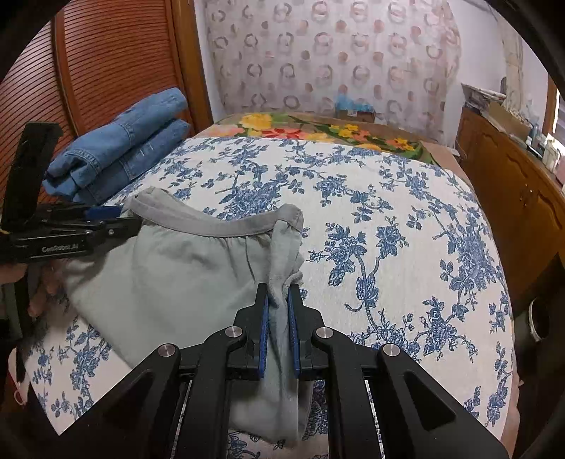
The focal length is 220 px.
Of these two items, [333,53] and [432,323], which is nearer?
[432,323]

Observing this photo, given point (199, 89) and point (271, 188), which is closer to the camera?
point (271, 188)

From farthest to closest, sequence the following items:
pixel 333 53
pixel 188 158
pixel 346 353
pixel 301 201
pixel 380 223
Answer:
1. pixel 333 53
2. pixel 188 158
3. pixel 301 201
4. pixel 380 223
5. pixel 346 353

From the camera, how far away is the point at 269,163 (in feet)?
0.875

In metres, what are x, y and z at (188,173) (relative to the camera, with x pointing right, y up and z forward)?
(-0.122, 0.083, 0.274)

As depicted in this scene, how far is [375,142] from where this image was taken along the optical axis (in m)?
0.944

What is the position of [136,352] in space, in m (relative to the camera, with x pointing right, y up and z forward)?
(-0.096, -0.081, 0.109)

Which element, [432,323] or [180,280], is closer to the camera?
[432,323]

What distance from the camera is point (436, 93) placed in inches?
45.45

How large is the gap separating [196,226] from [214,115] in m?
2.407

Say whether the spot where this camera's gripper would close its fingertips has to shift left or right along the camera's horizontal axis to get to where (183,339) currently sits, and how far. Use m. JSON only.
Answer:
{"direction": "left", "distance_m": 0.062}

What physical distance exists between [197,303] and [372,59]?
203.1 centimetres

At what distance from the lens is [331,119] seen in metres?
1.173

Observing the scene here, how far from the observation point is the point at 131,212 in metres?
0.195

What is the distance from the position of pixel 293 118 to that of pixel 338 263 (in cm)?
127.3

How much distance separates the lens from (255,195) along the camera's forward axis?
221mm

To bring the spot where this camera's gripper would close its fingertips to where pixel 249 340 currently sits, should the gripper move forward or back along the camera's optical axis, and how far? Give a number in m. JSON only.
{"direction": "back", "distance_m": 0.055}

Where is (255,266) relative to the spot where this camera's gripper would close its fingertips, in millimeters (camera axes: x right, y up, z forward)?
(-15, 15, 18)

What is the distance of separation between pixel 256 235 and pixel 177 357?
108 mm

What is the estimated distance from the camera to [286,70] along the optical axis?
1.544 meters

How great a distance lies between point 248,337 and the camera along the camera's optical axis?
0.250ft

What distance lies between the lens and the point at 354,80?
1.433 metres

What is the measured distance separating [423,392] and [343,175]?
22.8 centimetres

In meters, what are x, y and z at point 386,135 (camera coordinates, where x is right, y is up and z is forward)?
(0.613, 0.552, 1.009)

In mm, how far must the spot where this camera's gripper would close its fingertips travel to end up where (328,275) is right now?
42

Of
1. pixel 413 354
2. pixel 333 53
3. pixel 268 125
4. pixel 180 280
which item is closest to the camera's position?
pixel 413 354

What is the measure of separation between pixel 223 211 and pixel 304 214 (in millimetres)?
79
